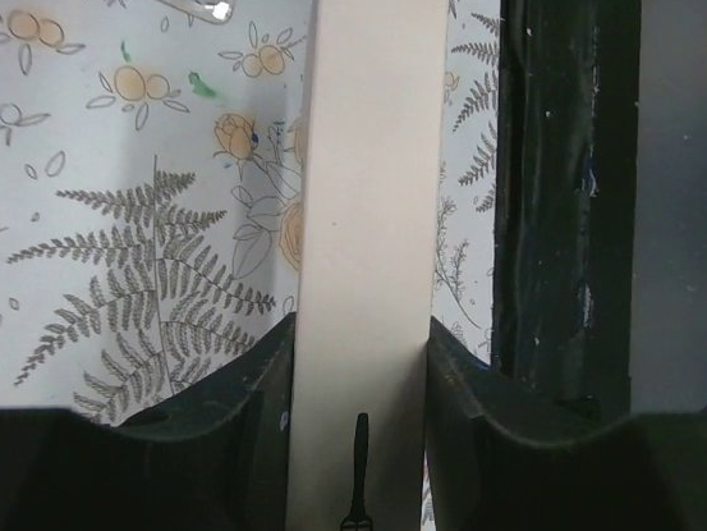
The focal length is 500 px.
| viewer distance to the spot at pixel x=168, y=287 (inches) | 8 |
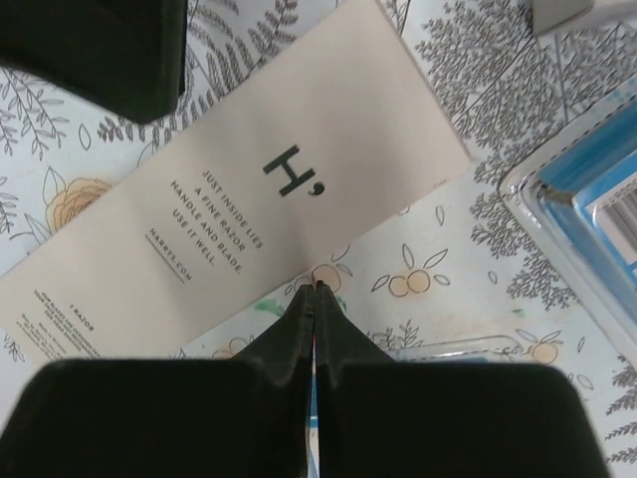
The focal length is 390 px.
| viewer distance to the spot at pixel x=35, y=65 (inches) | 3 |
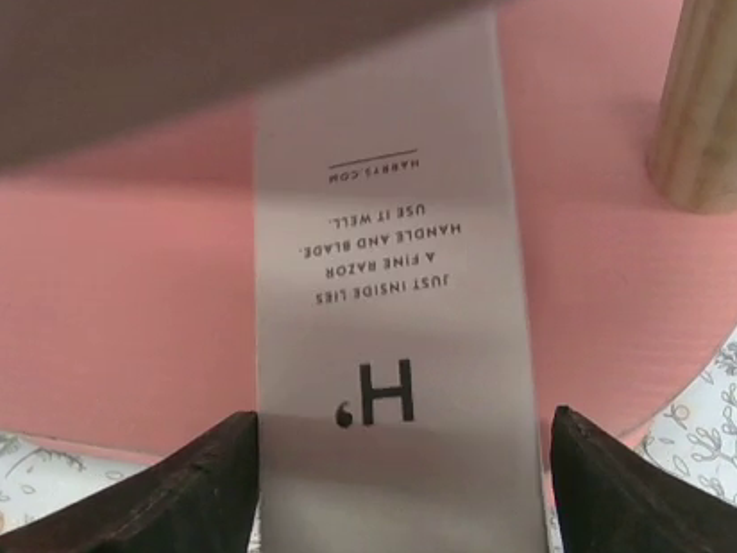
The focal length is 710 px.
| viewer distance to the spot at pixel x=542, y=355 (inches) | 6 |
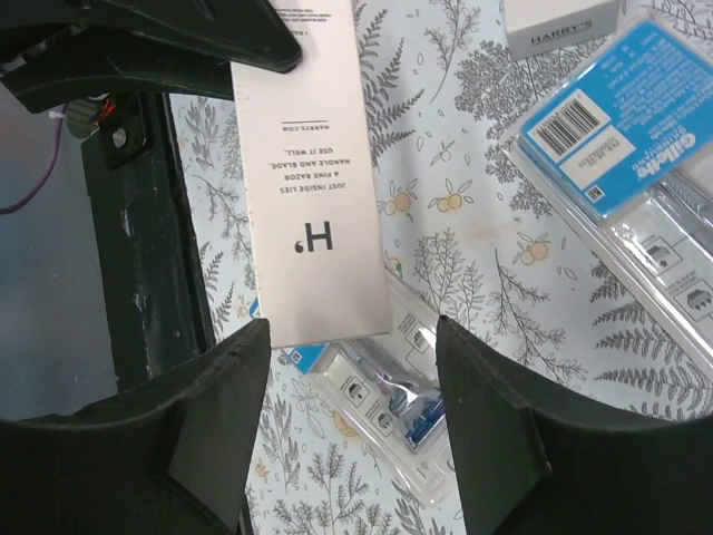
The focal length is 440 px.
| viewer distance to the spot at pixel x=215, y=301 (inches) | 15 |
